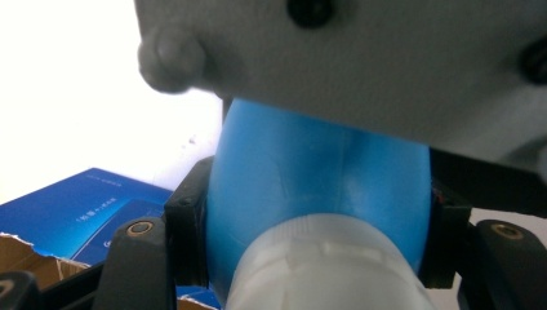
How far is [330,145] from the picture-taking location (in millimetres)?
69

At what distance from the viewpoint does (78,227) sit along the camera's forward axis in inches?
10.41

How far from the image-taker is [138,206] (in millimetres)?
327

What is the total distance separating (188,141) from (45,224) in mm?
168

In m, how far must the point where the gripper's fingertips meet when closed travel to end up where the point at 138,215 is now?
0.257

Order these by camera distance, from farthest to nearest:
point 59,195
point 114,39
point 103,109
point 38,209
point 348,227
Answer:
point 103,109 > point 114,39 > point 59,195 > point 38,209 > point 348,227

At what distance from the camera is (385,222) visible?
69mm

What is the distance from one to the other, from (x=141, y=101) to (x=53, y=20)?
0.454 feet

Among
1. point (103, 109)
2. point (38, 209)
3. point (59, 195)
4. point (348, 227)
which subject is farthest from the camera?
point (103, 109)

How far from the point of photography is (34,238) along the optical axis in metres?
0.238

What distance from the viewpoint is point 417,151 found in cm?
7.6

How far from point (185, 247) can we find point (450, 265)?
2.91 inches

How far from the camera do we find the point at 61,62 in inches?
13.78

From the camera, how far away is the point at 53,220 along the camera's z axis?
0.871 feet

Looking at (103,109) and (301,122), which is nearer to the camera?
(301,122)

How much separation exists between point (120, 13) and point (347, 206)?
37.3 cm

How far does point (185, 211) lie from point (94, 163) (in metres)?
0.381

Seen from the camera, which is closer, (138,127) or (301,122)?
(301,122)

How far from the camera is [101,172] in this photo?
1.235ft

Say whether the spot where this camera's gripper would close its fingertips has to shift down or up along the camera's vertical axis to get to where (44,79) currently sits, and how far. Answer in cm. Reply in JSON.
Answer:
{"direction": "up", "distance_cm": 10.5}

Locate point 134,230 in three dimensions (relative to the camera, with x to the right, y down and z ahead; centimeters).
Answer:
(-3.6, 2.0, 7.3)

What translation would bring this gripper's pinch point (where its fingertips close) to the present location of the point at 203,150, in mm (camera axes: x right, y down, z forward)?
(-102, -14, 251)

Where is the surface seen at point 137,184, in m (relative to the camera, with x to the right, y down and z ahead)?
(-0.182, 0.038, 0.372)

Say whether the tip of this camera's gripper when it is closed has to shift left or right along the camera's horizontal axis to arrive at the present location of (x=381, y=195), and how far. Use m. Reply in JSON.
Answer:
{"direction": "right", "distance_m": 0.017}

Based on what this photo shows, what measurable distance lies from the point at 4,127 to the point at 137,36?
0.236 meters

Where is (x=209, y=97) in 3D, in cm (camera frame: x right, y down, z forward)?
(-7.9, -7.1, 34.5)

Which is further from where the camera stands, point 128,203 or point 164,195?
point 164,195
